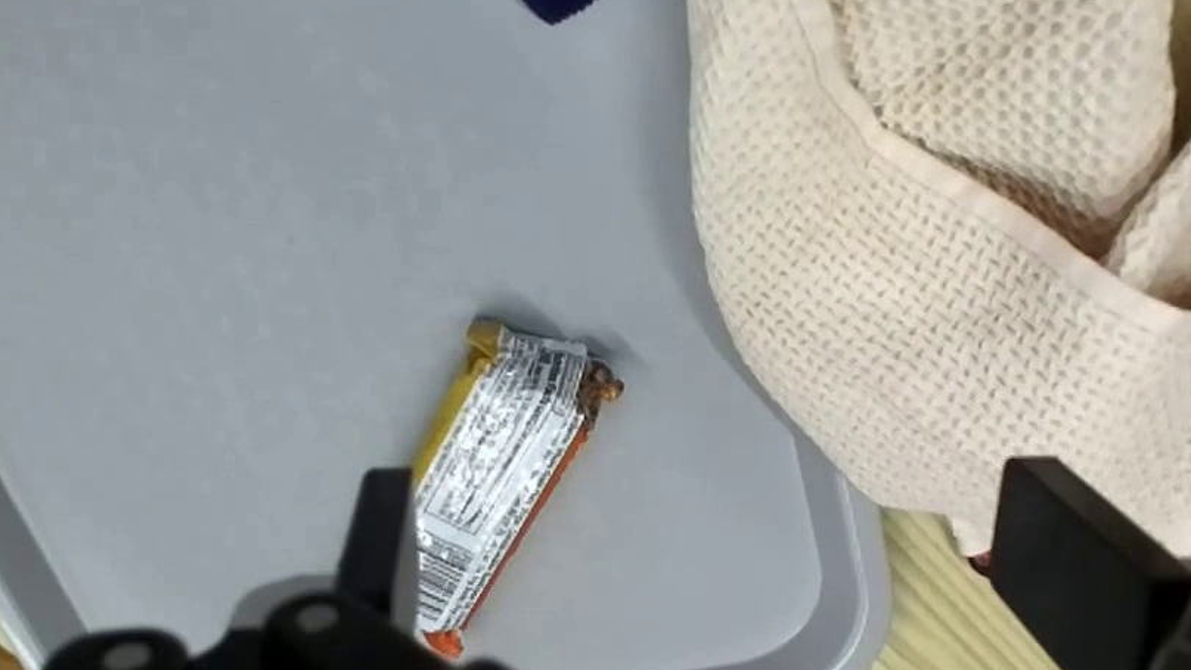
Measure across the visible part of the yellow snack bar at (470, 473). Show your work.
Physical size ~ 4.1 cm
Edges: (422, 444), (535, 513)
Apparent size = sqrt((535 - 422)**2 + (513 - 444)**2) = 132 px
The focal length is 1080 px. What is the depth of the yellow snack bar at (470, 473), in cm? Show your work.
Depth = focal length * physical size / apparent size = 1080 * 4.1 / 132 = 33.5 cm
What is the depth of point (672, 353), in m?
0.332
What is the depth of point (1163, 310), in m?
0.248
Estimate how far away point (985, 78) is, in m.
0.257
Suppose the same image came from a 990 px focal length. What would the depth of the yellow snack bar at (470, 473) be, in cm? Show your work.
Depth = focal length * physical size / apparent size = 990 * 4.1 / 132 = 30.7 cm
